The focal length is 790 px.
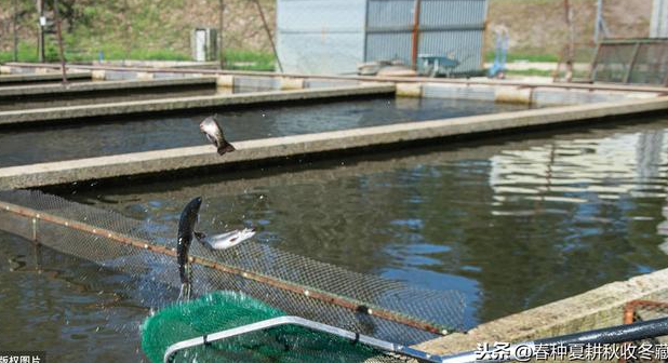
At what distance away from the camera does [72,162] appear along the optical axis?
10504mm

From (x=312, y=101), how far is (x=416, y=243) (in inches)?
579

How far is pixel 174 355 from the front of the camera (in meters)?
3.78

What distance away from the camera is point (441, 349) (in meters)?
4.49

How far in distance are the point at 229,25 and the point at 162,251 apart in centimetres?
5205

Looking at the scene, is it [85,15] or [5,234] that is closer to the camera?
[5,234]

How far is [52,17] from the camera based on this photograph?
5464cm

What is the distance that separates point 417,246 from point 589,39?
51552 mm

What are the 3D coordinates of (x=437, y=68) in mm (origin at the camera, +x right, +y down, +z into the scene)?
(4143, -4533, 31553)

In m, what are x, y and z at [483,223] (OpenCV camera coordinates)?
(1.72, 0.48, 9.01)

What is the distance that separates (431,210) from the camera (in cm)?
963

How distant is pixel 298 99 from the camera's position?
21871 mm

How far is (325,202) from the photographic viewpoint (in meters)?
10.1

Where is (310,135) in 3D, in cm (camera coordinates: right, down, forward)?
(-38, -76, 1299)

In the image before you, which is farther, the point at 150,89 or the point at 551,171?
the point at 150,89

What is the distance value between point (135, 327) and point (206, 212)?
368cm

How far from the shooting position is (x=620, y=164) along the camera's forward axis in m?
12.9

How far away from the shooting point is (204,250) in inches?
268

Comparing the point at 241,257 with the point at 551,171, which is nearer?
the point at 241,257

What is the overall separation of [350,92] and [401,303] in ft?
60.1

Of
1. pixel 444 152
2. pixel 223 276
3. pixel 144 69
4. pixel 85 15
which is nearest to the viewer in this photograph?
pixel 223 276

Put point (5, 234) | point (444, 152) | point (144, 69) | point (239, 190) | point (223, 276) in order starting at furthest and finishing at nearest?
point (144, 69), point (444, 152), point (239, 190), point (5, 234), point (223, 276)

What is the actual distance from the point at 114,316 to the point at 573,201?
6.32 metres
